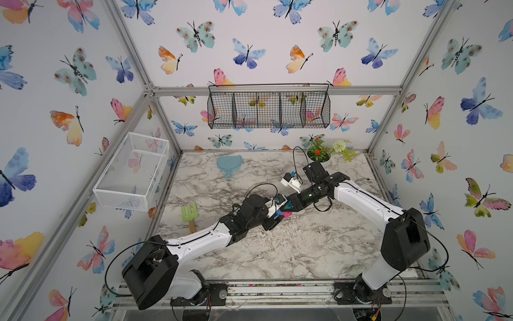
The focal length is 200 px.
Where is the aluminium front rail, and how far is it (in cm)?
(282, 295), 76.2 cm
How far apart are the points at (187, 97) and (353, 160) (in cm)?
98.0
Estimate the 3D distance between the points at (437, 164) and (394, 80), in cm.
43.5
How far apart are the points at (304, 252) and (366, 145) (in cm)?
77.8
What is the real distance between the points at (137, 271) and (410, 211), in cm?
63.9
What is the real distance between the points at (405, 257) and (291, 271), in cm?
46.4
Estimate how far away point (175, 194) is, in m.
1.047
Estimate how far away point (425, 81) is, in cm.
89.7
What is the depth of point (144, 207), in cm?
66.8
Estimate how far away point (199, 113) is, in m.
1.075
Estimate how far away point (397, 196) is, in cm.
103.3
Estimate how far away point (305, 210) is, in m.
0.979
